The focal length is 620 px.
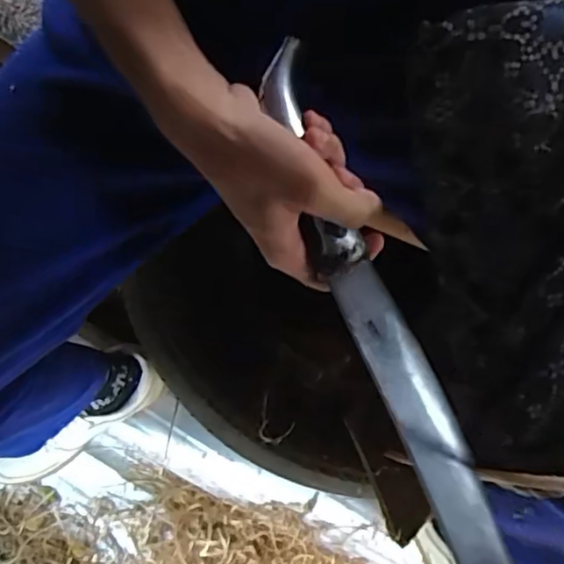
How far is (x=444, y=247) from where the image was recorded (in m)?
0.405

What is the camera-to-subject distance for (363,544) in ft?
2.877

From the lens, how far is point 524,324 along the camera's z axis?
380 mm

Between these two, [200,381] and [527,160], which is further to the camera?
[200,381]

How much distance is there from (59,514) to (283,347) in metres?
0.541

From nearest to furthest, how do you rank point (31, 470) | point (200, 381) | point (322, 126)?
point (322, 126)
point (200, 381)
point (31, 470)

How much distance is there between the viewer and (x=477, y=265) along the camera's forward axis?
1.287 ft

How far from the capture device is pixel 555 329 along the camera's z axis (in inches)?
14.66

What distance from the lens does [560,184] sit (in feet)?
1.137

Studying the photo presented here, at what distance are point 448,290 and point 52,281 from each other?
0.257 metres

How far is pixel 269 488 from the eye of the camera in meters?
0.879

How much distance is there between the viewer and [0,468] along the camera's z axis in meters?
0.800

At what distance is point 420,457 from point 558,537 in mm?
312

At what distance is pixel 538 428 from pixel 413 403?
0.260 feet

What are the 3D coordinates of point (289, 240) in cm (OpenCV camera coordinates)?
(0.4, -2.2, 34.5)

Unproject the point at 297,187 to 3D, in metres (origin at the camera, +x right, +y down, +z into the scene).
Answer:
(0.007, -0.047, 0.315)

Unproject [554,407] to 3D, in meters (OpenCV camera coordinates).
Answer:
(0.163, 0.076, 0.384)

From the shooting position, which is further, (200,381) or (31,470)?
(31,470)

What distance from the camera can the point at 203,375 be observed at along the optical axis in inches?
25.17

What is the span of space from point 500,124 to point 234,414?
39.6 cm

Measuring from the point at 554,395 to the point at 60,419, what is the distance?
50.5 cm

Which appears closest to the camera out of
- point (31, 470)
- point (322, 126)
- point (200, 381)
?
point (322, 126)

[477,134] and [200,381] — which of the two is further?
[200,381]
